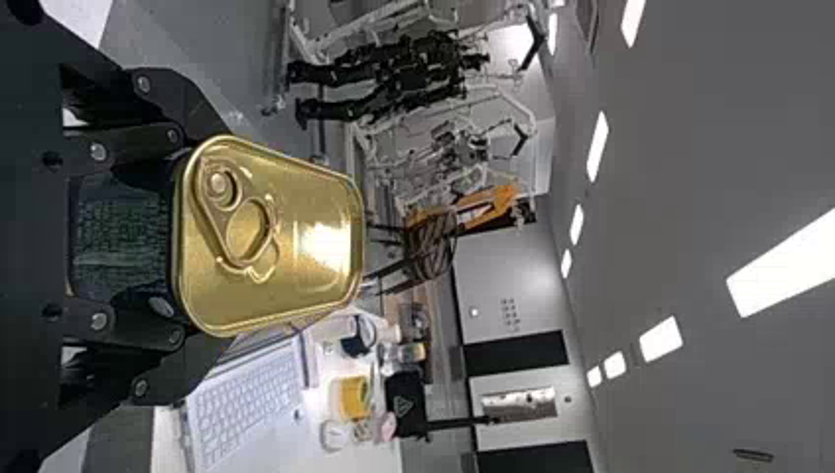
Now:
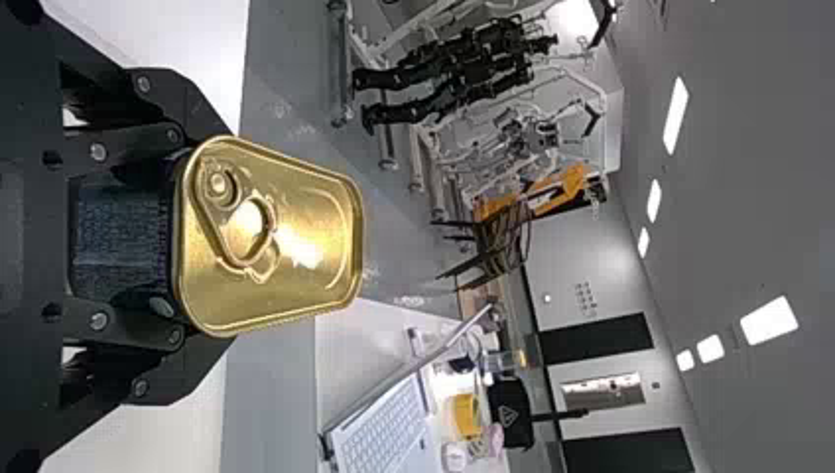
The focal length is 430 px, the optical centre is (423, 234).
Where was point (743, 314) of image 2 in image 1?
[642, 332]
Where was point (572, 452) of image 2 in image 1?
[485, 463]
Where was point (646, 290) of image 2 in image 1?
[566, 309]
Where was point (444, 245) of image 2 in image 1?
[370, 247]
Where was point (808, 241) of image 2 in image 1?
[694, 267]
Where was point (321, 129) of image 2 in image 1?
[251, 115]
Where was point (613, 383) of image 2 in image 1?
[529, 396]
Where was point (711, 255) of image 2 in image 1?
[620, 277]
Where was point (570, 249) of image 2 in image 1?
[498, 265]
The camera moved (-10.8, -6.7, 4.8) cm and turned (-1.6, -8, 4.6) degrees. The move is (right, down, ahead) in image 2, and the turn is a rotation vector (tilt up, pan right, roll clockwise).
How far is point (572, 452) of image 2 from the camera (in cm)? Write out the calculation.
Match in image 1: (485, 463)
Lens distortion: small
With the camera's turn undone = (485, 463) rotated by (1.6, 8, -4.6) degrees = (565, 447)
Shift in x = 565 - 572 = -7 px, too small to triangulate
Depth by eye ~ 736.5 cm
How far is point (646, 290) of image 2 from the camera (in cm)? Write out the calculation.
Match in image 1: (566, 309)
Lens distortion: small
With the camera's turn undone = (566, 309) rotated by (1.6, 8, -4.6) degrees = (641, 286)
Shift in x = 641 - 646 = -5 px, too small to triangulate
Depth by eye ~ 722.6 cm
